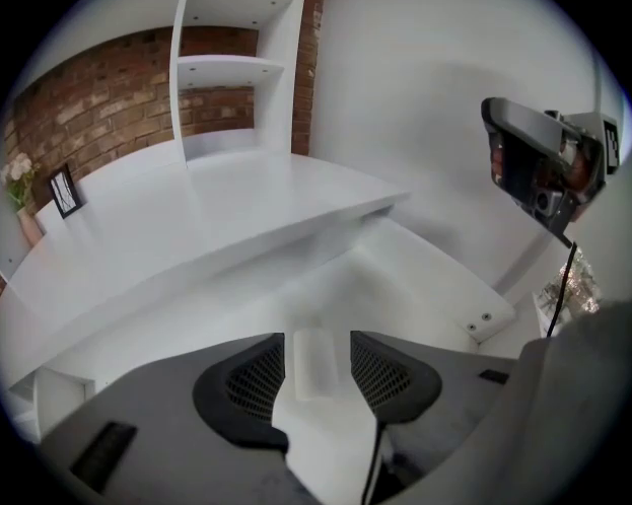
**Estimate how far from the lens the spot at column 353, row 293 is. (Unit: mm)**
221 millimetres

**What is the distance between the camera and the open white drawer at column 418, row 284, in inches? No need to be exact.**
9 inches

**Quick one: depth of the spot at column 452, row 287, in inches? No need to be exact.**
7 inches

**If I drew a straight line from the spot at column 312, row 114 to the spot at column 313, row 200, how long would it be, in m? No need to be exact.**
0.85 metres

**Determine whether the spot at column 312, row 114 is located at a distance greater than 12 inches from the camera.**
yes

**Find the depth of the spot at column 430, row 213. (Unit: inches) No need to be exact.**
18 inches

